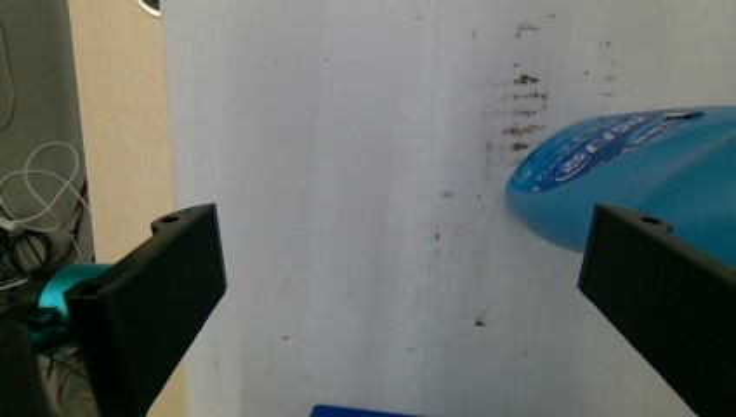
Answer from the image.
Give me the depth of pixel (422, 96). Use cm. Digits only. 26.7
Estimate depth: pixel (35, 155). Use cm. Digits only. 106.8
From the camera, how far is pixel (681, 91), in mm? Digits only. 248
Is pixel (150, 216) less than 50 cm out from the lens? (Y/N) Y
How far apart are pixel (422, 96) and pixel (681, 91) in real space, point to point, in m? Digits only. 0.170
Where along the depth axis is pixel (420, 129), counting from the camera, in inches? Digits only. 10.7
